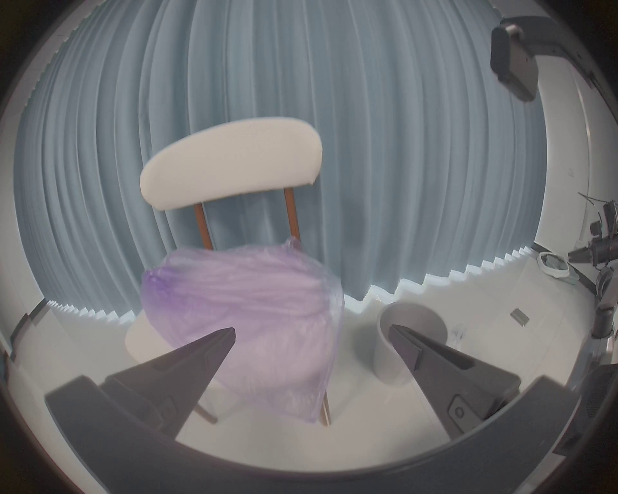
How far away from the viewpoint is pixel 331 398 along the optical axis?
0.440m

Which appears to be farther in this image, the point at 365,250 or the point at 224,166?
the point at 365,250

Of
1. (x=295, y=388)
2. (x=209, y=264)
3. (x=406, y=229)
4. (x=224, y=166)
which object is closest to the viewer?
(x=295, y=388)

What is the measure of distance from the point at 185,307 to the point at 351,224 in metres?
0.620

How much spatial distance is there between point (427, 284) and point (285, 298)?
3.335ft

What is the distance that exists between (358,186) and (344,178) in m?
0.069

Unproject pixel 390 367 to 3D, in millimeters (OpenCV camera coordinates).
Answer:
(246, 364, 403)

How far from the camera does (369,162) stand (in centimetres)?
55.2

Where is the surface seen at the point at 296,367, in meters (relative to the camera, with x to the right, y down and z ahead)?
(-0.013, 0.137, 0.164)

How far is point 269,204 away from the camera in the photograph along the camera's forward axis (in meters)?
0.548

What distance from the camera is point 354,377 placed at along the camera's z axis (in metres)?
0.500

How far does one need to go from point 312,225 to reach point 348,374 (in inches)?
23.00

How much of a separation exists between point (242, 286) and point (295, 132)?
35.7 centimetres

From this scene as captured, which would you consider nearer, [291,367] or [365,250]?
[291,367]

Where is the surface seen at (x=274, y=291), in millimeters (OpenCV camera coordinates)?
(-58, 76, 275)

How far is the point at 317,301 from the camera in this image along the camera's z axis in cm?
25.9

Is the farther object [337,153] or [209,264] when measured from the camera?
[337,153]

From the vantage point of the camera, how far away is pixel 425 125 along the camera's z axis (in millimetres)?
527

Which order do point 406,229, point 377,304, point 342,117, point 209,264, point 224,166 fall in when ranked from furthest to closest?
1. point 377,304
2. point 406,229
3. point 342,117
4. point 224,166
5. point 209,264

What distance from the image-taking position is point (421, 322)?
48.9 centimetres

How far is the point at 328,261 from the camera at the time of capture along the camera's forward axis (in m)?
0.684

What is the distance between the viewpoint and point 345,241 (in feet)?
2.393

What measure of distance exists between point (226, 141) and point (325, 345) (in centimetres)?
50.6
